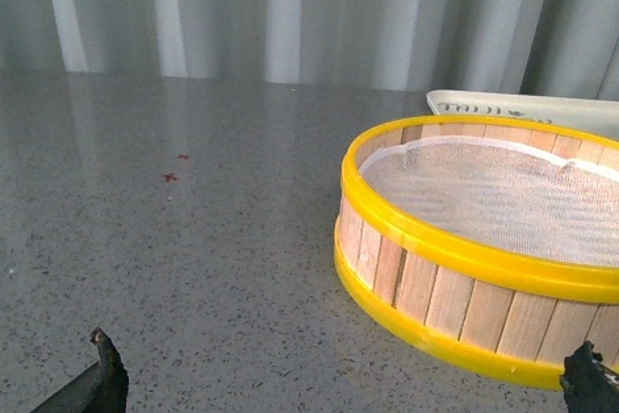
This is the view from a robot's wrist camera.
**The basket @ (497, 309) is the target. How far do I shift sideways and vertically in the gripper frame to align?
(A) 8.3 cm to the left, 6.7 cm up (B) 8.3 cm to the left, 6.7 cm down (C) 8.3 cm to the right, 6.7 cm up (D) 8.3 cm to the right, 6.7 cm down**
D

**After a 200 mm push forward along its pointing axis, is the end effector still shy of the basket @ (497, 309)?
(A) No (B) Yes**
A

